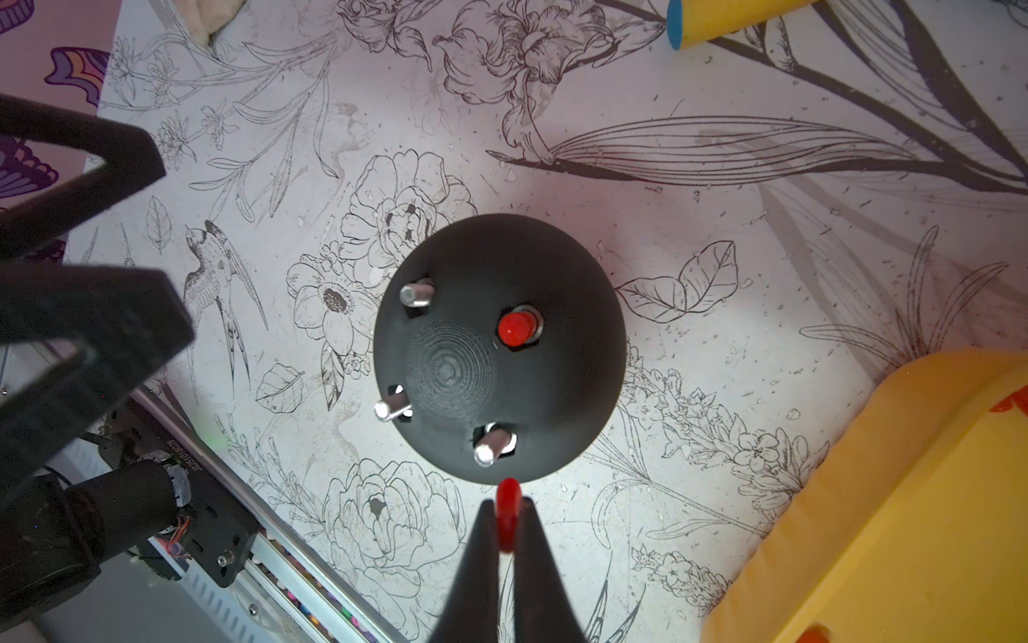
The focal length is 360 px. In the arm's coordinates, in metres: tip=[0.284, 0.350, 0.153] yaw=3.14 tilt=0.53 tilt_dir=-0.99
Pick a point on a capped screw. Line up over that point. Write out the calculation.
Capped screw: pixel (518, 328)
Going straight down, the gripper lands at: (506, 521)
Error right in the picture ~ -0.002 m
Error up in the picture ~ 0.046 m
Picture right, in the arm's axes = (cos(yaw), sin(yaw)) = (cos(3.14), sin(3.14)) = (-1.000, 0.002)
Picture up, in the arm's axes = (-sin(yaw), cos(yaw)) = (-0.002, -1.000)
Move = error right * picture right + error up * picture up = -0.002 * (-1.000, 0.002) + 0.046 * (-0.002, -1.000) = (0.002, -0.046) m
Goal = tip + move = (0.284, 0.350) + (0.002, -0.046) = (0.286, 0.304) m
Distance to move = sqrt(0.002**2 + (-0.046)**2) = 0.046 m
Lined up before moving (within 0.02 m)? 0.046 >= 0.02, so no
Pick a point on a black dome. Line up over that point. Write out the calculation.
Black dome: pixel (556, 389)
Going straight down, the gripper lands at: (506, 521)
Error right in the picture ~ 0.007 m
Error up in the picture ~ 0.026 m
Picture right, in the arm's axes = (cos(yaw), sin(yaw)) = (cos(3.14), sin(3.14)) = (-1.000, 0.002)
Picture up, in the arm's axes = (-sin(yaw), cos(yaw)) = (-0.002, -1.000)
Move = error right * picture right + error up * picture up = 0.007 * (-1.000, 0.002) + 0.026 * (-0.002, -1.000) = (-0.007, -0.026) m
Goal = tip + move = (0.284, 0.350) + (-0.007, -0.026) = (0.277, 0.324) m
Distance to move = sqrt((-0.007)**2 + (-0.026)**2) = 0.027 m
Lined up before moving (within 0.02 m)? 0.027 >= 0.02, so no
